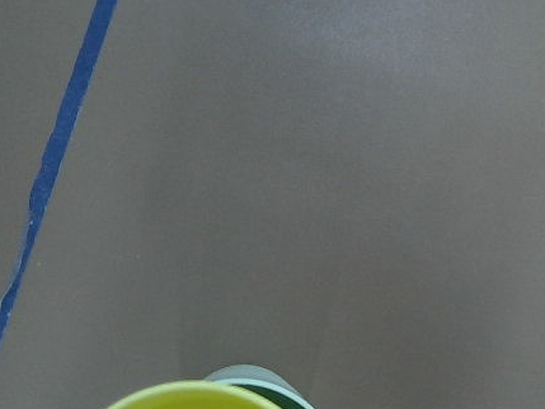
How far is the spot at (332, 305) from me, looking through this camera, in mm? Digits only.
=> 304
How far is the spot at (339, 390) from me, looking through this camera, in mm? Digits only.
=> 301
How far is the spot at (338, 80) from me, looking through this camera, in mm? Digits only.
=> 312
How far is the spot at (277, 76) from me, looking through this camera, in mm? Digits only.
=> 310
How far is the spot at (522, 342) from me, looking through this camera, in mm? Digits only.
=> 308
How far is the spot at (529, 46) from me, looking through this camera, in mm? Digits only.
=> 319
